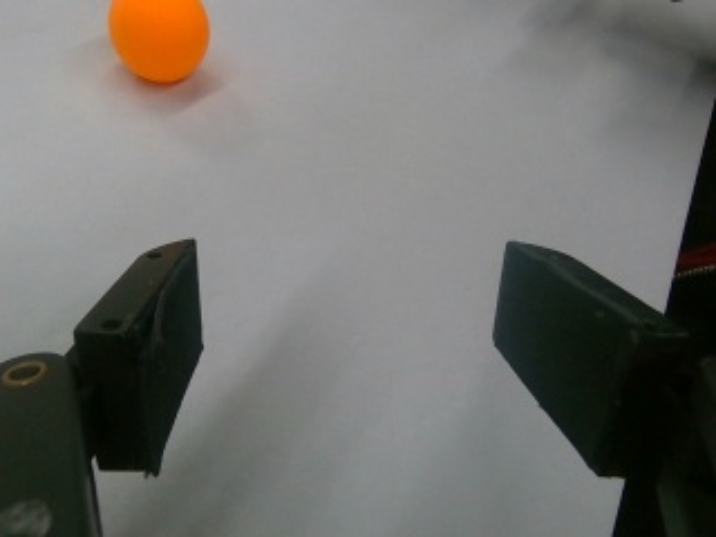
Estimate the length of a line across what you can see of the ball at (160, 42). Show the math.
Actual size ≈ 3.8 cm
Endpoints: (112, 42), (209, 42)
Size in the image = 209 - 112 = 97 px
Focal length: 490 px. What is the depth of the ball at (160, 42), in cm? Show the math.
Distance = focal length * actual size / size in the image = 490 * 3.8 / 97 = 19.2 cm
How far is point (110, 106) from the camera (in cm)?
19.9
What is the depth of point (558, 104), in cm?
26.3
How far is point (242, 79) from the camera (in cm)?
22.4
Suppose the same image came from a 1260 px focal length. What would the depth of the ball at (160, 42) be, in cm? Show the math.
Distance = focal length * actual size / size in the image = 1260 * 3.8 / 97 = 49.4 cm
